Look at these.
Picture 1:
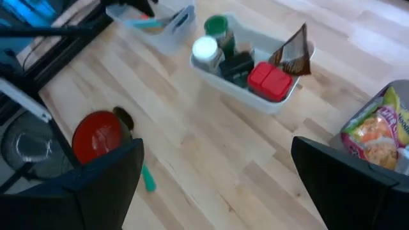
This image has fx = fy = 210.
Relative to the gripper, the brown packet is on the right.
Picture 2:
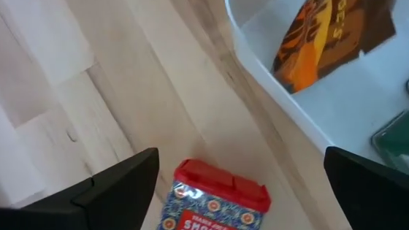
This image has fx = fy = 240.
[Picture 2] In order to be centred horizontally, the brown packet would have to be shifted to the left.
